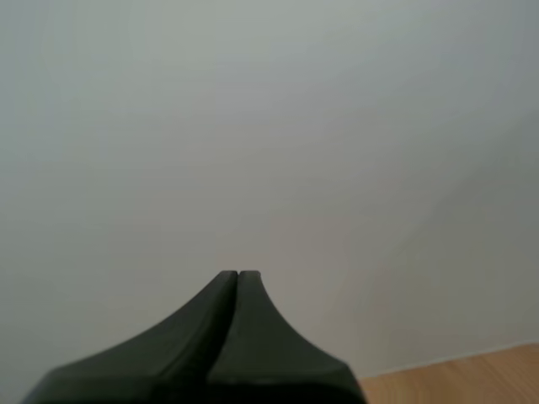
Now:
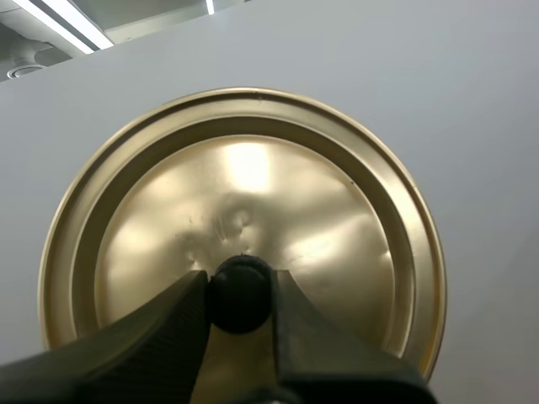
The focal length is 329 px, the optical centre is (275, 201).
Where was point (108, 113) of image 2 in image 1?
out of view
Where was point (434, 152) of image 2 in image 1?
out of view
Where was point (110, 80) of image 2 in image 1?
out of view
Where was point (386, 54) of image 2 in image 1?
out of view
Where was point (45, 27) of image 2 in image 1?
out of view
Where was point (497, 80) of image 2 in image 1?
out of view
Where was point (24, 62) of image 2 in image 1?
out of view
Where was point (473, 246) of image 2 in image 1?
[504, 62]
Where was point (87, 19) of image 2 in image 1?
out of view
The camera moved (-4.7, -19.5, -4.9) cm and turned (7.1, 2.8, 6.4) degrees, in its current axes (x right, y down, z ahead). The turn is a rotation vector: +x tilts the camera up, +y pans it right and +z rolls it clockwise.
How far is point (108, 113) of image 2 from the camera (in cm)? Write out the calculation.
Match in image 1: out of view, so can't triangulate
Depth by eye ≈ 34.5 cm
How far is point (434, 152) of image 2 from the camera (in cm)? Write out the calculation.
Match in image 1: out of view, so can't triangulate
Depth by eye ≈ 40.9 cm
